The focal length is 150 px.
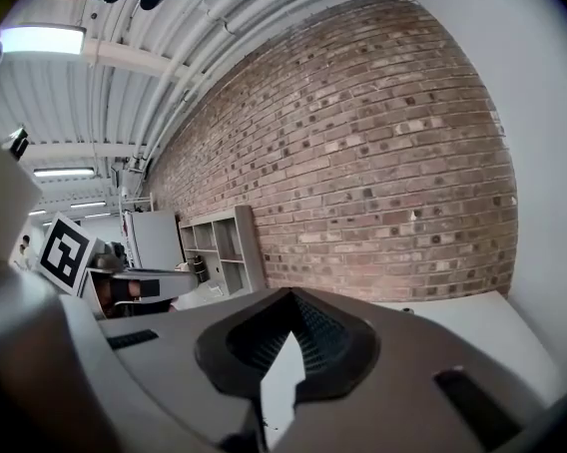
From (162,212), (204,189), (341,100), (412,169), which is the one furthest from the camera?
(162,212)

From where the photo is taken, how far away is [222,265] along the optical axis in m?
0.990

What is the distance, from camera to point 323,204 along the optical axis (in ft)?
2.233

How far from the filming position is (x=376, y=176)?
53.1 centimetres

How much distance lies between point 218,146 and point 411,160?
1237 mm

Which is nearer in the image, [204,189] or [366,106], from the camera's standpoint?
[366,106]

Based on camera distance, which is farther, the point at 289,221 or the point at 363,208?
the point at 289,221

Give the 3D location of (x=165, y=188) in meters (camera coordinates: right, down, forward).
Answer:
(-1.752, -0.538, 1.879)

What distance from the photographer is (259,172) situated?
0.857m

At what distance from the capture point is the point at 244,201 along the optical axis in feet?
3.173

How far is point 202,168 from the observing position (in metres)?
1.208

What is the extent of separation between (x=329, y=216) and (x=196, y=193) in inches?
49.93

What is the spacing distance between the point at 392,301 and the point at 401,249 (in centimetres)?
25.8

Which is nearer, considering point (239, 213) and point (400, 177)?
point (400, 177)

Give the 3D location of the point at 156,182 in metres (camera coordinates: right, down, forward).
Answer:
(-2.270, -0.747, 2.180)

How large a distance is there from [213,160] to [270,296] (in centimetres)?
128.6

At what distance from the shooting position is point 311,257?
2.512ft

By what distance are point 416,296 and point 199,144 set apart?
1.889 metres

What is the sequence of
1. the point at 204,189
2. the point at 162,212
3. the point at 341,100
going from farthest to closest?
1. the point at 162,212
2. the point at 204,189
3. the point at 341,100

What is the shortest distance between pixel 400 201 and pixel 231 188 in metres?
1.003

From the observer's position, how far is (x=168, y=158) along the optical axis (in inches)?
67.74

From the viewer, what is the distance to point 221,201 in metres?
1.110

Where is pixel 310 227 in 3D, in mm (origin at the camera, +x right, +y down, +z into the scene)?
(136, 8, 739)
